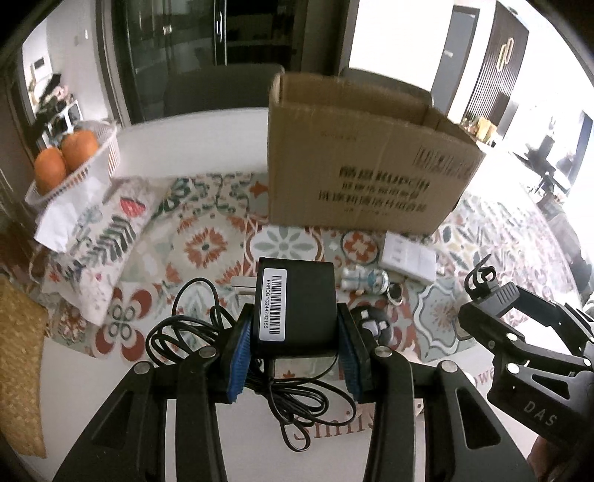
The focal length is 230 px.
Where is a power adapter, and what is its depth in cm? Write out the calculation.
Pixel: (296, 318)
Opposite edges: (255, 307), (337, 312)
Size in the image = √((337 - 255)² + (312 - 307)²) = 82 px
Actual size ≈ 4.0 cm
Depth = focal length · actual size / size in the image = 230 · 4.0 / 82 = 11.2 cm
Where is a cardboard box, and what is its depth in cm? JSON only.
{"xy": [357, 156], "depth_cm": 18.9}
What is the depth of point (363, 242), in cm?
27.7
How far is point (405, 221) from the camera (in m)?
0.262
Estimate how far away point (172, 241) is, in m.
0.257
